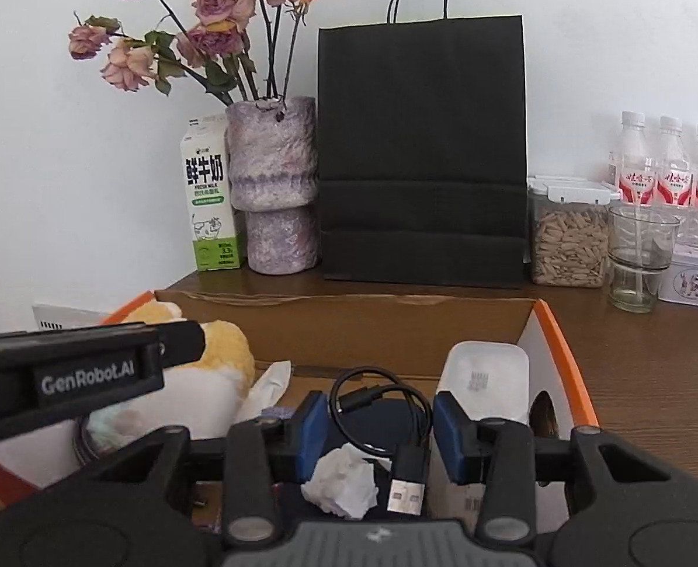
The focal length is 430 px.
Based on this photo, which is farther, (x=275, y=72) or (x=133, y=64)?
(x=275, y=72)

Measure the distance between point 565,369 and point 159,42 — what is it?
0.595 m

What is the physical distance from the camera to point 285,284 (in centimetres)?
56.4

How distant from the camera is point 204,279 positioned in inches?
23.83

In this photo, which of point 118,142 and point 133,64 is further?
point 118,142

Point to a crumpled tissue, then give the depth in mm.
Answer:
(343, 482), 156 mm

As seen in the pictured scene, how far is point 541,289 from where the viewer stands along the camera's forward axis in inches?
19.08

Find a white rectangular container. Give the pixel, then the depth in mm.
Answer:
[489, 373], 189 mm

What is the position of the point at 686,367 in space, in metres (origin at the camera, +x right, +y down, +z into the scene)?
(0.298, 0.073, 0.294)

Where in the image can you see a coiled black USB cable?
(379, 403)

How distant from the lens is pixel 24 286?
3.330 feet

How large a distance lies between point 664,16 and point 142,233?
969 mm

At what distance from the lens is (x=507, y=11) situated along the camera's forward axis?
1.560 ft

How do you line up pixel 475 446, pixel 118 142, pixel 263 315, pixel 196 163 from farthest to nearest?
pixel 118 142, pixel 196 163, pixel 263 315, pixel 475 446

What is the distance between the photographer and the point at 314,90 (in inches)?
23.33

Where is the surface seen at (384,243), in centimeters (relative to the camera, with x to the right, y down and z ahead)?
(4.3, -4.8, 52.8)

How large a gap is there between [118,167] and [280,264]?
1.476ft

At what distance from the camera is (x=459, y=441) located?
93 millimetres

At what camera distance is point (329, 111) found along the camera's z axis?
1.640 ft

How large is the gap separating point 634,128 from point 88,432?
2.124 ft
